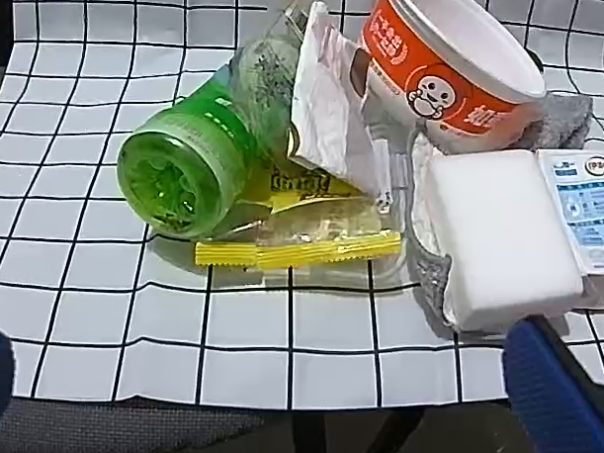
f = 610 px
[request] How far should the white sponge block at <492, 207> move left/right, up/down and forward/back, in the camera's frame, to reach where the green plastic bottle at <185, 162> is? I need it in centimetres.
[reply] left 17.3 cm / up 2.6 cm / back 1.5 cm
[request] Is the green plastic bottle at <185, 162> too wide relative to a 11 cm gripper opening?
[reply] no
